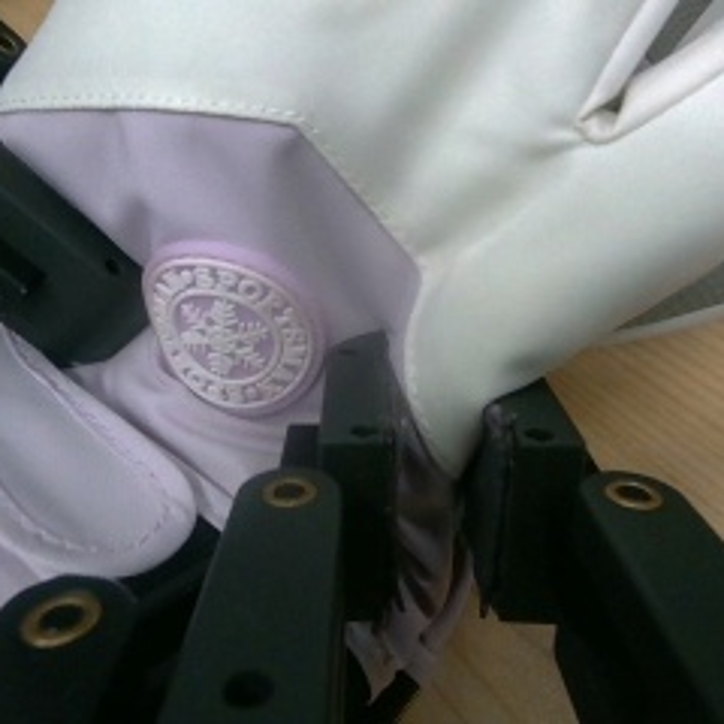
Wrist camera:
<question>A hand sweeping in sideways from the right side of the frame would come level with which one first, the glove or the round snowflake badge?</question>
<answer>The glove</answer>
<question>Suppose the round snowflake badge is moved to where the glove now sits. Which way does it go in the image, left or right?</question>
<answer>Right</answer>
